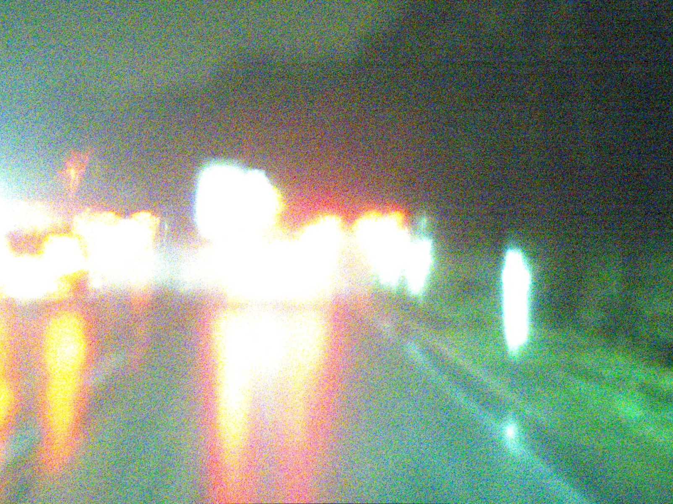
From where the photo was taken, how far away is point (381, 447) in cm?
986

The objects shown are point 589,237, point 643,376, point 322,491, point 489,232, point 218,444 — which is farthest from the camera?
point 489,232

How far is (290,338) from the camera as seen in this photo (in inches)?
934

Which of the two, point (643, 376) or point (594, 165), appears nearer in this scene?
point (643, 376)

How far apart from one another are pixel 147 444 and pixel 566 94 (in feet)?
84.5

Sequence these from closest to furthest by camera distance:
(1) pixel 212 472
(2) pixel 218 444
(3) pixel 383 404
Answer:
(1) pixel 212 472 < (2) pixel 218 444 < (3) pixel 383 404

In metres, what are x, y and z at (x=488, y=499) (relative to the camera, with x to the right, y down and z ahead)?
(0.85, 1.38, 8.07)

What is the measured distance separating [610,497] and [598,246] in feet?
80.1

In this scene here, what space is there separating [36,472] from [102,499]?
0.86 metres

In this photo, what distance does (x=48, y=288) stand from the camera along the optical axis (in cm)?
2276

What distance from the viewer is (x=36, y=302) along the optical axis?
896 inches

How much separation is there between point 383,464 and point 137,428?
2.21 meters

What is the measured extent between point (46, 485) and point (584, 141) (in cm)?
2699

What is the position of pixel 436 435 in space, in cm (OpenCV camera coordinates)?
(74, 134, 1062)

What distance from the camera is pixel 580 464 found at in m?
10.0

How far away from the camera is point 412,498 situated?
811cm

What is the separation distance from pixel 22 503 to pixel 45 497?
125 mm

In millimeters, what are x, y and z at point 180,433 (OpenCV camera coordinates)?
(-1103, 1274, 10166)

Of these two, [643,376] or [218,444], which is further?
[643,376]

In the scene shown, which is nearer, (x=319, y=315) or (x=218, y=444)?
(x=218, y=444)

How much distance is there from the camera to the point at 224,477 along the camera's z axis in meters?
8.78

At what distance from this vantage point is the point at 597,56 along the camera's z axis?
3414cm

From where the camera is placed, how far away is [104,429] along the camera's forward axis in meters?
10.4
